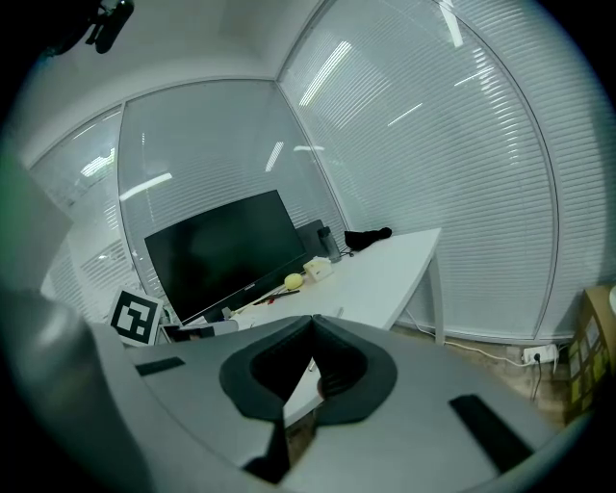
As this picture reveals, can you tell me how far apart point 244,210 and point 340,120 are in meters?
0.782

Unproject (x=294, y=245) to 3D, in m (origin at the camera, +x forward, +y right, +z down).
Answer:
(0.683, -0.075, 0.002)

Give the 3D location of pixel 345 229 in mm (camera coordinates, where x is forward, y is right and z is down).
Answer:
(1062, 262, -112)

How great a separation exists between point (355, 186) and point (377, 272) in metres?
0.624

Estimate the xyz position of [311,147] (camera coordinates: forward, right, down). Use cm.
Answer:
(100.9, 1.2, -75.2)

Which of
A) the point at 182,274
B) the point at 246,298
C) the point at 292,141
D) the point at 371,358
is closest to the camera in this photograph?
the point at 371,358

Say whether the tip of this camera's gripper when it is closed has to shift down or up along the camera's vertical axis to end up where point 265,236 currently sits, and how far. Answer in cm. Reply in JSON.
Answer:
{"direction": "up", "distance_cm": 8.9}

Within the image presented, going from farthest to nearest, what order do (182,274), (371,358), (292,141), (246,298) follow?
(292,141) → (246,298) → (182,274) → (371,358)

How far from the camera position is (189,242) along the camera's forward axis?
0.465 metres

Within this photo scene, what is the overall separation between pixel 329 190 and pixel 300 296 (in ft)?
2.605

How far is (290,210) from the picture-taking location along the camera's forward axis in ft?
2.920

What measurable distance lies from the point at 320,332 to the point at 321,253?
0.773m

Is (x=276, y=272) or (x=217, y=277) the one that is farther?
(x=276, y=272)

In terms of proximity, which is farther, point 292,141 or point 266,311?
point 292,141

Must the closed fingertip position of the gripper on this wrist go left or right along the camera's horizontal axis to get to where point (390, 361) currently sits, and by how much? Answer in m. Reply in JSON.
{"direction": "right", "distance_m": 0.040}

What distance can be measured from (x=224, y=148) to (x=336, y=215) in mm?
866

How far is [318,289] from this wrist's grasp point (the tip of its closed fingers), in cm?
45.6

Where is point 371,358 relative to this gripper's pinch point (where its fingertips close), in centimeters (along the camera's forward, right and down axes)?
(-5.7, 3.3, -0.5)

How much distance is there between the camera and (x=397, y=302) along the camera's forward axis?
28.5 cm

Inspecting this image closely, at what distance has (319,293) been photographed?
0.513 m

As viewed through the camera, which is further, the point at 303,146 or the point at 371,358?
the point at 303,146

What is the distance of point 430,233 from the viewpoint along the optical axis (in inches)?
20.74

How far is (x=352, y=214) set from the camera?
0.982 meters

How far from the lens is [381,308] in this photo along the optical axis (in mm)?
295

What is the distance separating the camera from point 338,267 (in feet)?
2.245

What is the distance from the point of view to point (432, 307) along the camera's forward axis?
0.723m

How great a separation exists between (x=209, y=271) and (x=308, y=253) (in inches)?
19.68
